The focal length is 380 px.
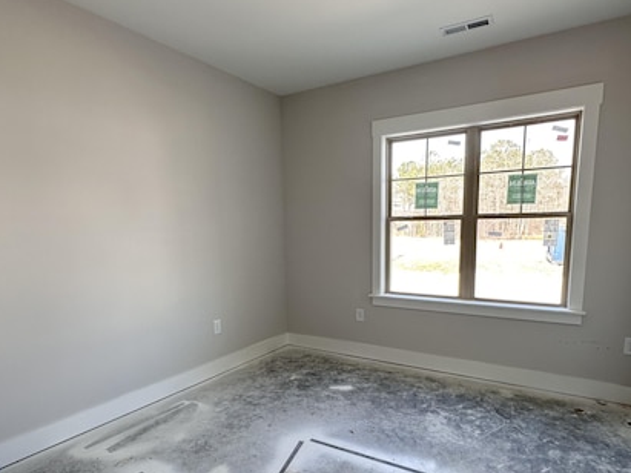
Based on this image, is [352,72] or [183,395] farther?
[352,72]

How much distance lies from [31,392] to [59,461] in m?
0.44

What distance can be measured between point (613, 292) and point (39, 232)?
3.83 metres

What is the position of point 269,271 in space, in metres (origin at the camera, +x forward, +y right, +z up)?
(4.04, -0.48, -0.40)

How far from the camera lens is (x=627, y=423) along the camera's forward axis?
2.34 m

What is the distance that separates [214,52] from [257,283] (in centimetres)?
202

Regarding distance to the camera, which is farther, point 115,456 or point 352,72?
point 352,72

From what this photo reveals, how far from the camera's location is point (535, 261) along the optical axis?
3.04 meters

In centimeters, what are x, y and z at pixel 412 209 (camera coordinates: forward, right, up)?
(363, 91, 22)

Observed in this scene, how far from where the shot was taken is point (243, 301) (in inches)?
146

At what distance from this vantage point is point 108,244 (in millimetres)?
2679

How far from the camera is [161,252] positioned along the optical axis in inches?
119

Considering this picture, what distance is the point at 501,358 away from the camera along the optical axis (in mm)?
3067

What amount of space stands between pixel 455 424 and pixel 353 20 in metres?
2.78

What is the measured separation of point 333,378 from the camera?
3246 mm

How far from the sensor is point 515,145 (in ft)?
10.2

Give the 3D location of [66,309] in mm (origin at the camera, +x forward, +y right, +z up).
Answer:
(2435, -1574, -484)

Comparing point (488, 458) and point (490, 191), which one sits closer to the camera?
point (488, 458)

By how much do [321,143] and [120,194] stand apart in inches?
77.4

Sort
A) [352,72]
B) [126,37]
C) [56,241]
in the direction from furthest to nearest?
[352,72]
[126,37]
[56,241]

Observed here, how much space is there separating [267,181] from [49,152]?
1.96 m

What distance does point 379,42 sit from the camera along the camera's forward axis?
3.06m

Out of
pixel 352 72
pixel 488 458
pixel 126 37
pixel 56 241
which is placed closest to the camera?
pixel 488 458
